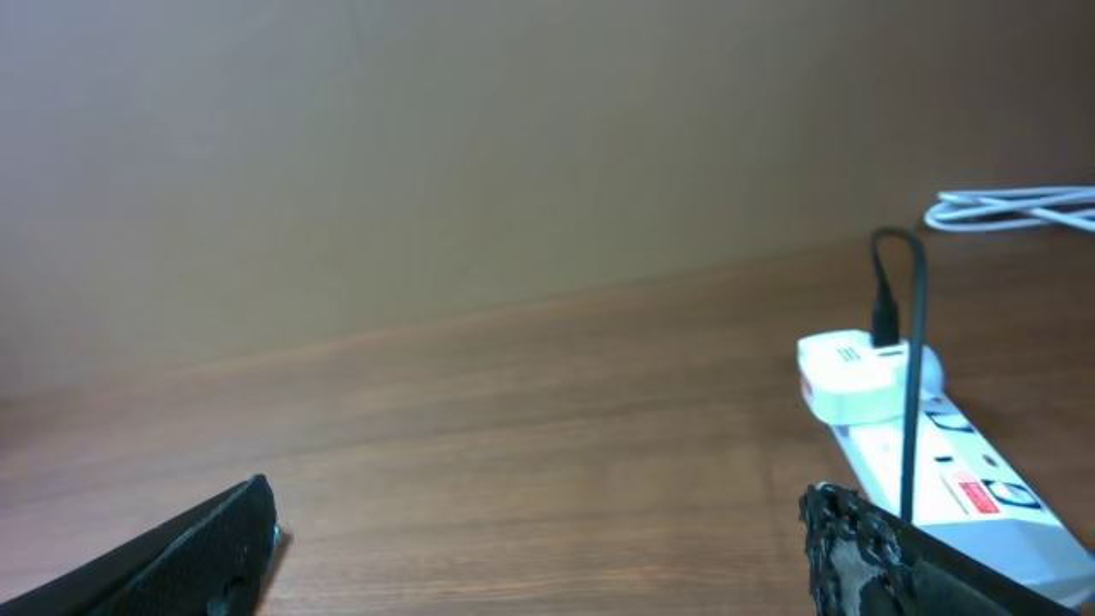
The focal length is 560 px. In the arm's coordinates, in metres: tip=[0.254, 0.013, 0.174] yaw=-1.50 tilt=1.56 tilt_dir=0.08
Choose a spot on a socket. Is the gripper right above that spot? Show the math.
Socket: at (933, 449)
Where the gripper would land: below the picture
Error right in the picture ≈ 0.170 m
Error up in the picture ≈ 0.158 m
Picture right, in the arm's axes = (cos(yaw), sin(yaw)) = (cos(-1.50), sin(-1.50)) = (0.071, -0.997)
Picture up, in the arm's axes = (-sin(yaw), cos(yaw)) = (0.997, 0.071)
Move = error right * picture right + error up * picture up = 0.170 * (0.071, -0.997) + 0.158 * (0.997, 0.071) = (0.170, -0.158) m
New position = tip + move = (0.254, 0.013) + (0.170, -0.158) = (0.424, -0.145) m
Distance to move = sqrt(0.170^2 + (-0.158)^2) = 0.232 m
Lined up (within 0.02 m)? 0.232 >= 0.02, so no
